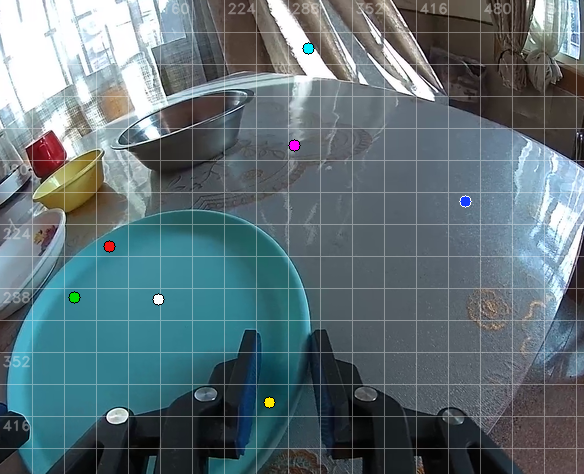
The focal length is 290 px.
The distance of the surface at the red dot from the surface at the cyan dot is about 38.7 inches.
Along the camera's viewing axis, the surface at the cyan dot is 34.4 inches out.
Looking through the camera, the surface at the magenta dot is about 11.8 inches away.
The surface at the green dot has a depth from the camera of 6.5 inches.
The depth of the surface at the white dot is 6.2 inches.
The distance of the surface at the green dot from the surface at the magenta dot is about 9.9 inches.
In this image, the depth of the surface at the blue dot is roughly 7.9 inches.
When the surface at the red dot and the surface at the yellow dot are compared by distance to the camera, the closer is the surface at the yellow dot.
